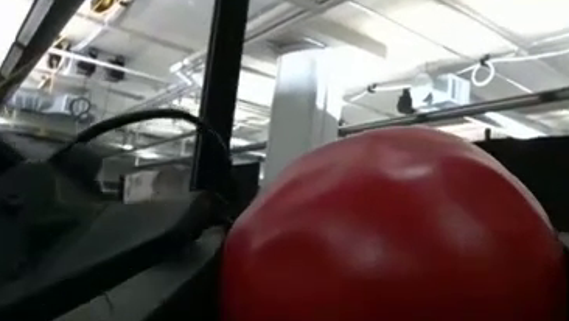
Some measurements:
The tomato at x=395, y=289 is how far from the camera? around 7.7 centimeters
